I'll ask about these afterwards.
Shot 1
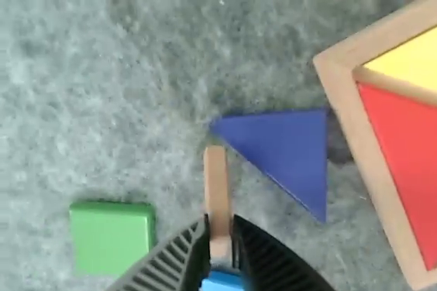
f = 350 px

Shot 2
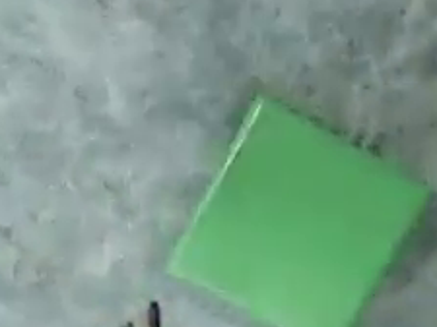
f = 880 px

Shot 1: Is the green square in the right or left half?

left

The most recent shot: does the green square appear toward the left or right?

right

